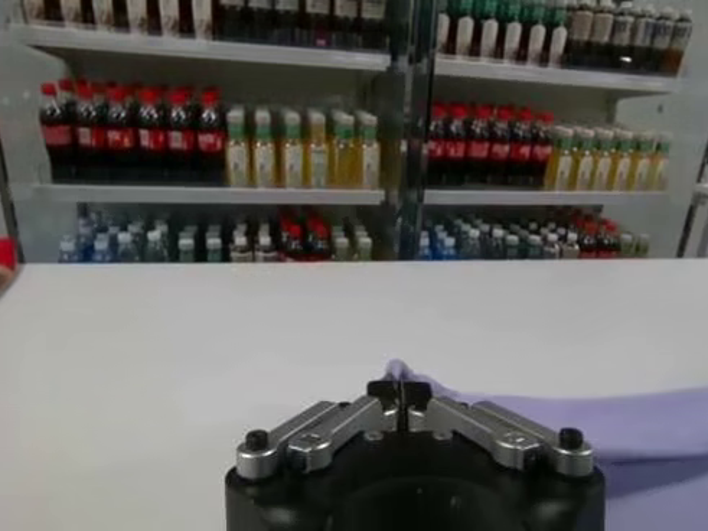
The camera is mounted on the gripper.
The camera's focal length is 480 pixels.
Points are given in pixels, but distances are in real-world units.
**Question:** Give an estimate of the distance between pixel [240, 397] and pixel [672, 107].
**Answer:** I'd say 176 cm.

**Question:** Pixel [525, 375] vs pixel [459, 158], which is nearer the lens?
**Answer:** Pixel [525, 375] is closest.

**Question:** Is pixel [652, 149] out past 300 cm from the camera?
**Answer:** Nope.

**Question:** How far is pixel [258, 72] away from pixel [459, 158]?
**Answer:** It's about 67 cm.

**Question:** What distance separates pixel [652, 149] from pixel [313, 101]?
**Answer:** Around 111 cm.

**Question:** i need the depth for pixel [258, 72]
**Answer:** Roughly 149 cm.

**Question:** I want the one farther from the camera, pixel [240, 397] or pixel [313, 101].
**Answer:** Pixel [313, 101], I'd say.

